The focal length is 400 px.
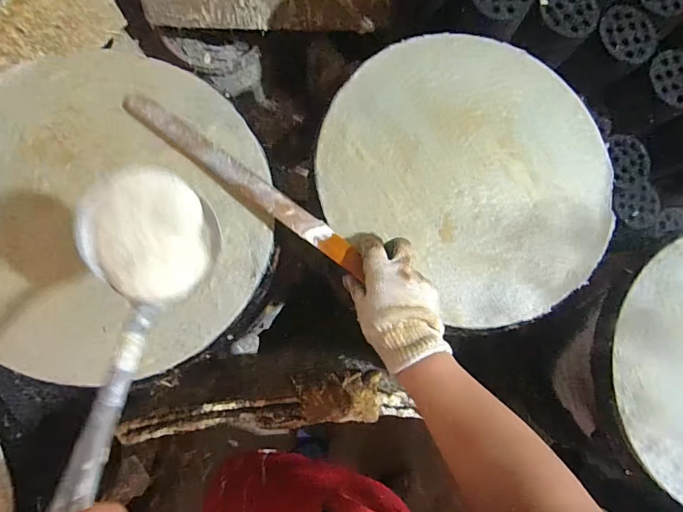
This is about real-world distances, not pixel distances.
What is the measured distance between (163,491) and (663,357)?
131.1cm

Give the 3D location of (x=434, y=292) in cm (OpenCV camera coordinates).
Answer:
(10.0, 4.0, 42.9)

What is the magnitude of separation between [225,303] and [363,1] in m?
0.804

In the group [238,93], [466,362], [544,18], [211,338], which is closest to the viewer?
[211,338]

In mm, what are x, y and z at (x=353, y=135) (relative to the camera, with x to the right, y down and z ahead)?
(16, -149, 516)

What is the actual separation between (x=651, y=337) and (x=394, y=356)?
352 mm

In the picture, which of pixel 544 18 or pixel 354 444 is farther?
pixel 354 444

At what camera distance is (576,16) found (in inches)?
25.85

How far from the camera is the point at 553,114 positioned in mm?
537

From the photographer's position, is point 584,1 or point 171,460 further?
point 171,460

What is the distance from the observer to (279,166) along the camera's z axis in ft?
3.913

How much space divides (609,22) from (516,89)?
28.1 centimetres

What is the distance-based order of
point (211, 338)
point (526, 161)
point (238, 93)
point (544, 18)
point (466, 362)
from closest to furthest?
point (211, 338), point (526, 161), point (544, 18), point (466, 362), point (238, 93)

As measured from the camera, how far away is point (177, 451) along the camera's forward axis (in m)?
1.234

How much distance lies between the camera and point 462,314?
480mm

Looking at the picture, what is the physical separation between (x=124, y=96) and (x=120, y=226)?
28.7 cm

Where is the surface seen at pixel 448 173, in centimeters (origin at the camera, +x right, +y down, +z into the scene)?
(13.3, -10.0, 50.4)

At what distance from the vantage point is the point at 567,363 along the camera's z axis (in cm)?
58.8

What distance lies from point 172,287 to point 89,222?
70mm

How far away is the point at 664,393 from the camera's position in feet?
1.557

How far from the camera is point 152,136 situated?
1.618 ft

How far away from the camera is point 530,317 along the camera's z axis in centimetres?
48.9

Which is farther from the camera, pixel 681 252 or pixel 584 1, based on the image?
pixel 584 1
